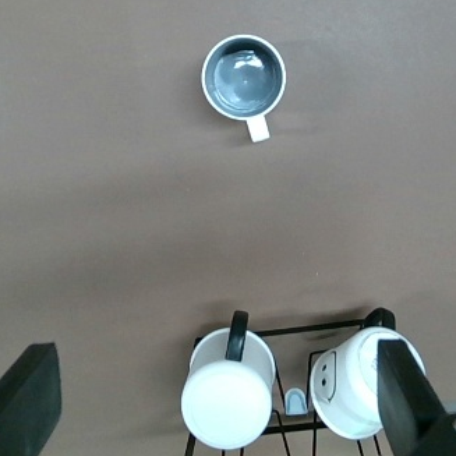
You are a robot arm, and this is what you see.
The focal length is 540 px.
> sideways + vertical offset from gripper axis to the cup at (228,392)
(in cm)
left: 1.1 cm; down: 19.7 cm
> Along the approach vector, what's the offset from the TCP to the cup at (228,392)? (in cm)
approx. 31.0 cm
